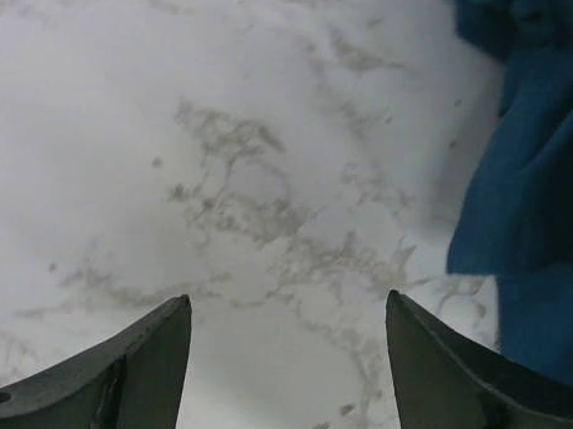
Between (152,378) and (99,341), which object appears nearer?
(152,378)

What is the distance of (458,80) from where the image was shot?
0.882 feet

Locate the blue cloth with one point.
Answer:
(572, 195)

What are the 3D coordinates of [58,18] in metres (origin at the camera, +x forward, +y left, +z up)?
(0.266, 0.121, 0.104)

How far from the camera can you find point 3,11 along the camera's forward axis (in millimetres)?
266

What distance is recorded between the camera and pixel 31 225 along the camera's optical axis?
0.862ft

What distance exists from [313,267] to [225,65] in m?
0.12

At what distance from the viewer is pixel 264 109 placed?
10.50 inches

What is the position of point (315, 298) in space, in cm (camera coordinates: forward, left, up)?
(26.4, -1.6, -4.6)

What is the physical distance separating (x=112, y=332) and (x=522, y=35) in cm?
27.0

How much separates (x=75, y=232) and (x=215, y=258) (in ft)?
0.25

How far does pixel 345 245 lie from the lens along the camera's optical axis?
0.871 feet

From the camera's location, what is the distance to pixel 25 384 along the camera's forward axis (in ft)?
0.27

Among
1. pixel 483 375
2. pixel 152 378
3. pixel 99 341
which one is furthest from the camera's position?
pixel 99 341

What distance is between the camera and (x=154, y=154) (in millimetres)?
265

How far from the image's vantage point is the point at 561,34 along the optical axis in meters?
0.24

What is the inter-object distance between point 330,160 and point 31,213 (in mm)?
163
